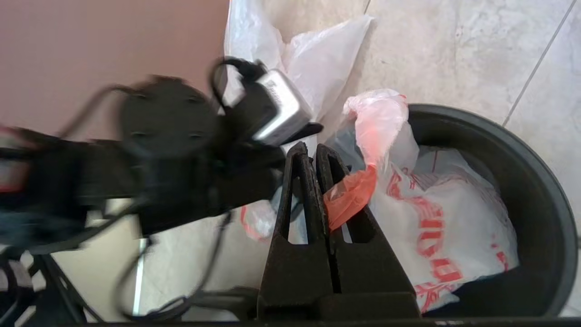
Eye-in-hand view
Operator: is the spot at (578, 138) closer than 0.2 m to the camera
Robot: No
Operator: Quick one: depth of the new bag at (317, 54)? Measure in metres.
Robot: 0.572 m
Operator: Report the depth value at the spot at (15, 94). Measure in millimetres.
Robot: 454 mm
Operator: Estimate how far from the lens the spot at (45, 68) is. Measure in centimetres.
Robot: 46.7 cm
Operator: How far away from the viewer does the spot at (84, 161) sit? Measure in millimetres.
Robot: 199 mm
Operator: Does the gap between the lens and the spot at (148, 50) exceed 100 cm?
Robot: No
